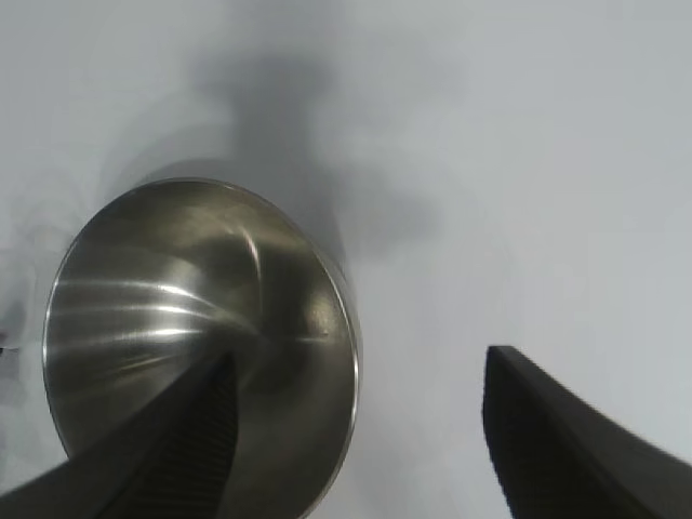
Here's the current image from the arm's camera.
Input: Could you estimate how much farther the spot at [372, 29] is from the camera than the spot at [193, 427]? Give it in cm. Digits only.
Output: 22.7
Input: Say the depth of the spot at [25, 222]. Give it in cm. Digits only.
Output: 36.2
Input: How much distance separates the camera from the spot at [498, 434]? Give it in cm. Digits only.
Output: 11.1
Input: Is the spot at [495, 180] out past 20 cm from the camera? Reply YES or NO.
Output: YES
Input: need distance the spot at [498, 434] to the spot at [25, 222]
Give it in cm. Digits only.
Output: 35.1
Input: How far does the camera sit from the spot at [220, 465]? Give it in cm. Digits only.
Output: 10.8
Input: Are the camera and the spot at [221, 44] separated by more than 20 cm? Reply YES or NO.
Output: YES
